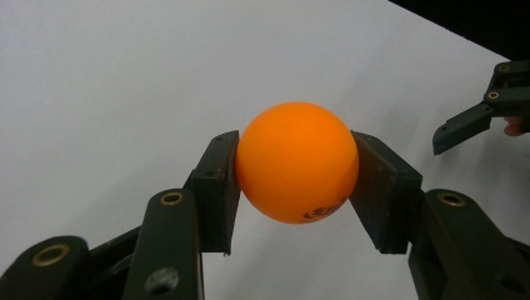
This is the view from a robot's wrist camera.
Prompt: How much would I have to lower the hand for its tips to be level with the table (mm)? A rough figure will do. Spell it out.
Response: Eighty millimetres

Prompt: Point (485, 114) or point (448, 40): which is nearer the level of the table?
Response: Point (448, 40)

